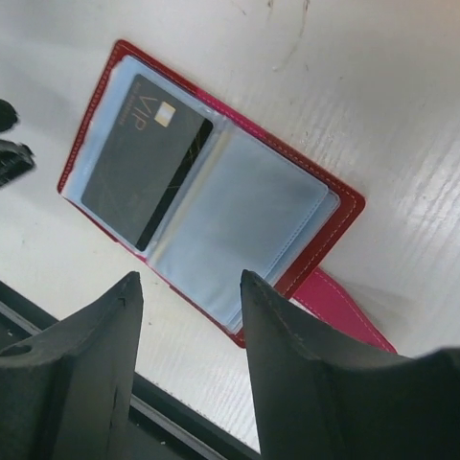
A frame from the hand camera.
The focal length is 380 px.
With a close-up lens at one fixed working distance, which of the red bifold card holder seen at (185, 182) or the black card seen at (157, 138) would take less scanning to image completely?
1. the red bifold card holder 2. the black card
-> 2.
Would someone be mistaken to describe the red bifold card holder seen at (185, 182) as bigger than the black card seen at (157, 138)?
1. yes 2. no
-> 2.
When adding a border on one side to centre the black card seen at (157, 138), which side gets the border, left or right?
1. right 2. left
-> 2.
